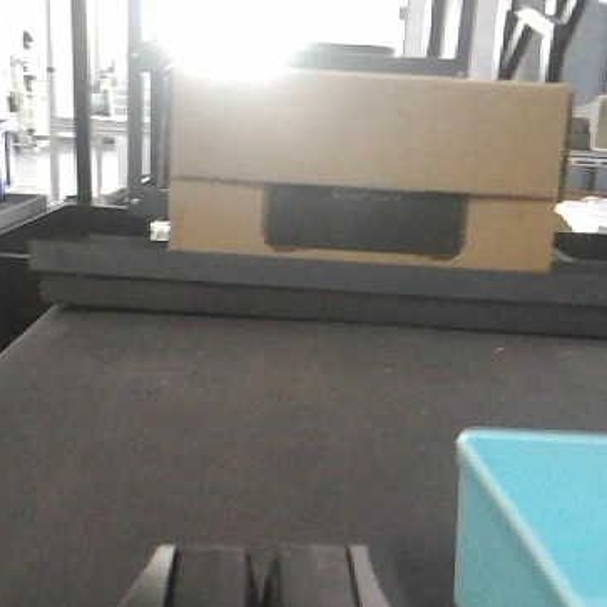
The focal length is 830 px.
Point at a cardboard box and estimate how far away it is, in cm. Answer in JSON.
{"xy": [382, 142], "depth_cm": 95.6}
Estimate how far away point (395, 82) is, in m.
0.937
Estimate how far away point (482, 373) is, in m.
0.845
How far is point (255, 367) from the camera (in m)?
0.840
